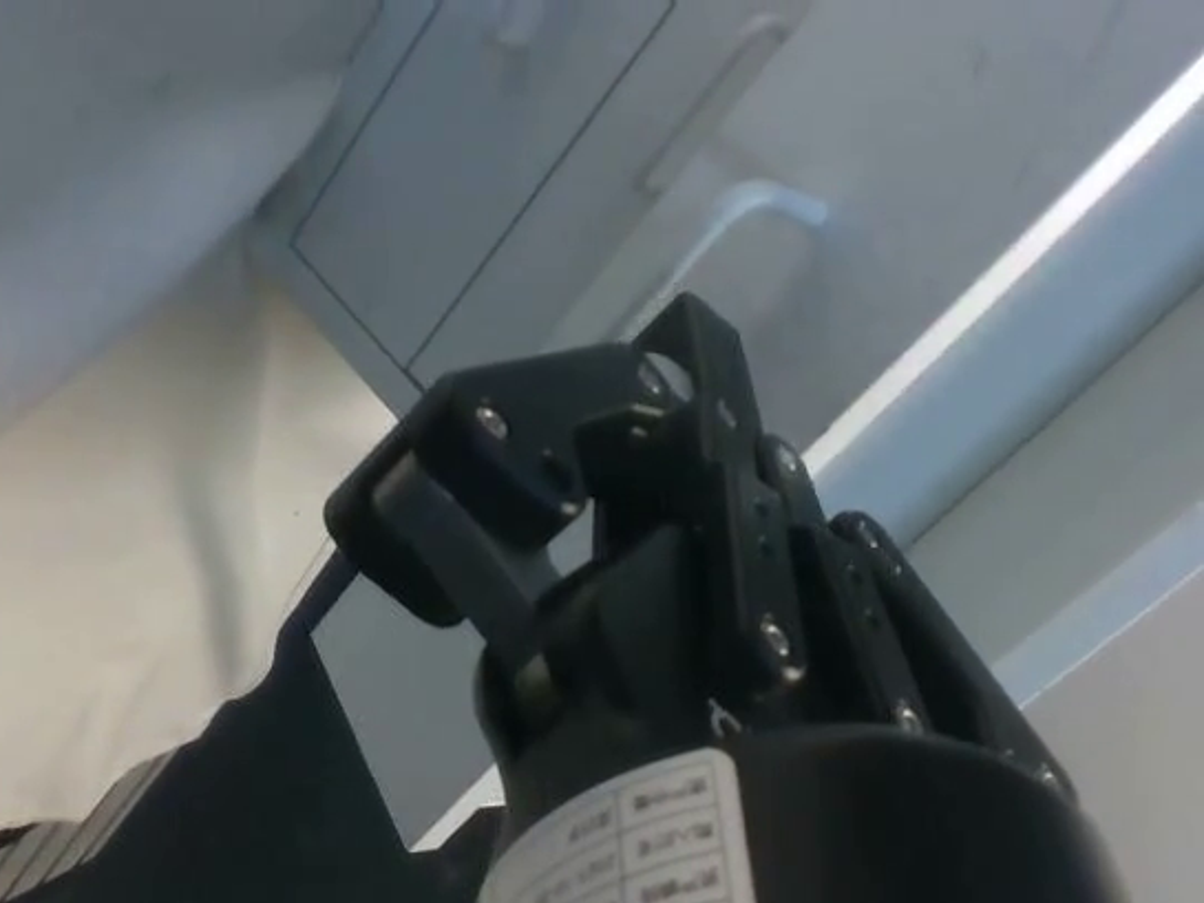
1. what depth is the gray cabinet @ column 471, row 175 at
505 millimetres.
